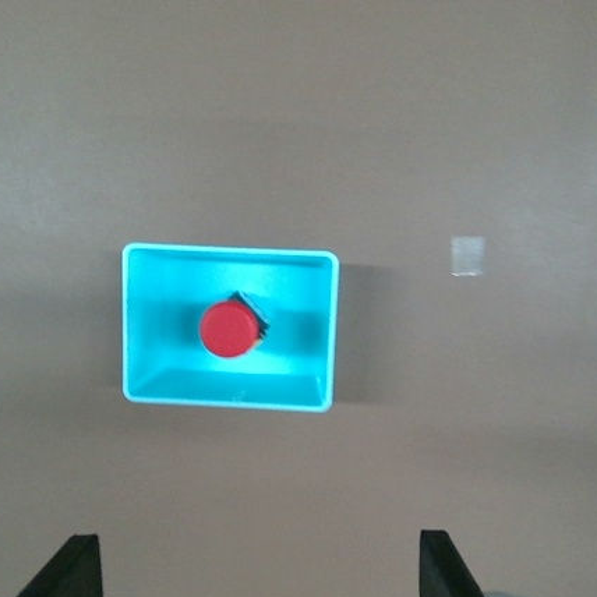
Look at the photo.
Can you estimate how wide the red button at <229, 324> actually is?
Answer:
Approximately 3.8 cm.
